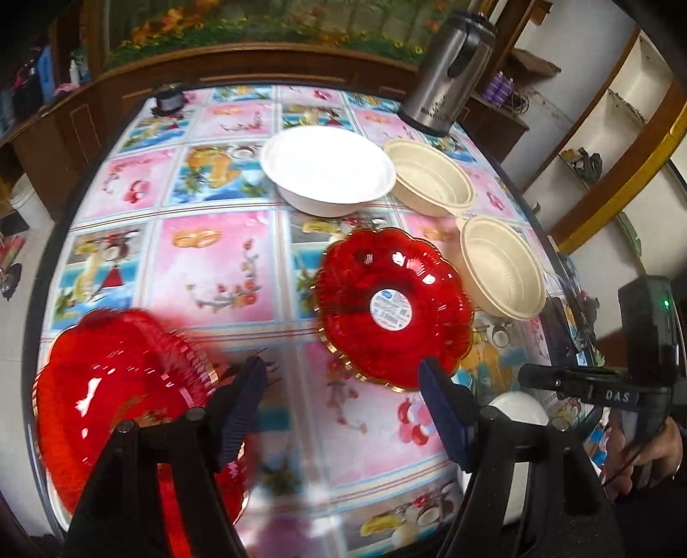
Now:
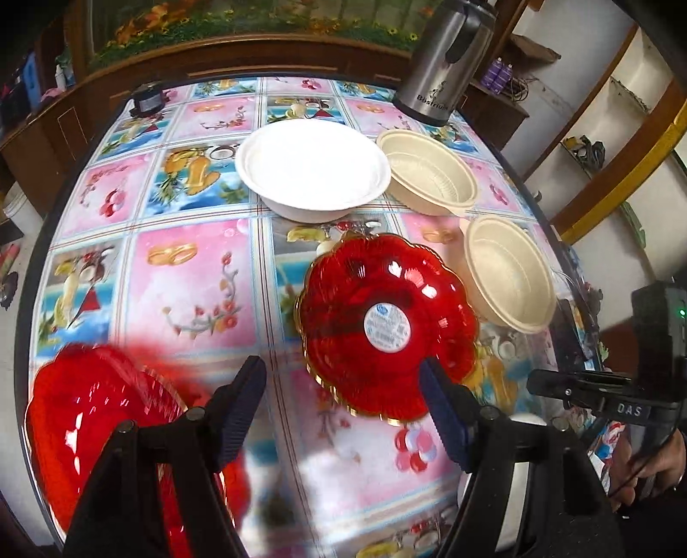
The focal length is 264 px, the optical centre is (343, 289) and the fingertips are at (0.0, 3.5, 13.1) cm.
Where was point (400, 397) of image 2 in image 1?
[403, 370]
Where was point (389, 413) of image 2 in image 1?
[394, 383]
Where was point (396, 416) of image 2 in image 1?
[401, 385]
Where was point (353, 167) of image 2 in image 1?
[361, 170]
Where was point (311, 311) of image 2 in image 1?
[323, 293]
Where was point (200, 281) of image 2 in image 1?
[222, 263]
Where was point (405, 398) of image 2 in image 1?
[408, 371]
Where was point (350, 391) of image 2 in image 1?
[358, 363]
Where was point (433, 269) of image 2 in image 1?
[432, 260]
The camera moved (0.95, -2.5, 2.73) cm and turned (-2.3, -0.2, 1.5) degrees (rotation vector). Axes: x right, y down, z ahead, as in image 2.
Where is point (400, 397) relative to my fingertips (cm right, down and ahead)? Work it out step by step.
In image 1: (403, 370)
Lens distortion: too large to triangulate
Depth ≈ 19.4 cm
Right of the camera ≈ 4.6 cm
Down from the camera ≈ 8.6 cm
From the fingertips = (right, down, depth) - fingertips = (4.6, 8.6, 19.4) - (0.0, 3.5, 13.1) = (4.6, 5.1, 6.3) cm
Between the fingers? no
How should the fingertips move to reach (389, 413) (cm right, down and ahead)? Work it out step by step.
In image 1: (394, 383)
Lens distortion: too large to triangulate
Depth ≈ 17.3 cm
Right of the camera ≈ 3.3 cm
Down from the camera ≈ 8.9 cm
From the fingertips = (right, down, depth) - fingertips = (3.3, 8.9, 17.3) - (0.0, 3.5, 13.1) = (3.3, 5.4, 4.2) cm
Between the fingers? no
